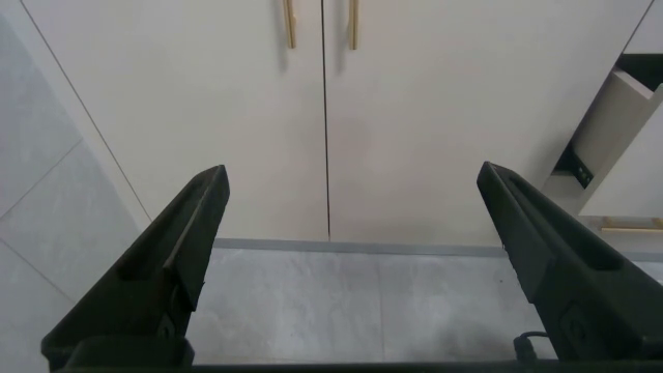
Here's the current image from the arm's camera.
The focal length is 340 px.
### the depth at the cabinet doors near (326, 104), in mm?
It's about 530 mm away.

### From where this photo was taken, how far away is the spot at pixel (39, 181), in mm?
536 mm from the camera.

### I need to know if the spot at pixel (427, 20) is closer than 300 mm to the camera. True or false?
False.

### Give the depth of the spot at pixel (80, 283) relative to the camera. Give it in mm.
Looks like 628 mm.

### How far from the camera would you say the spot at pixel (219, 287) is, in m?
The spot at pixel (219, 287) sits about 0.831 m away.

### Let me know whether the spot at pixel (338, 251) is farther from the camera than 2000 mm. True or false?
False.

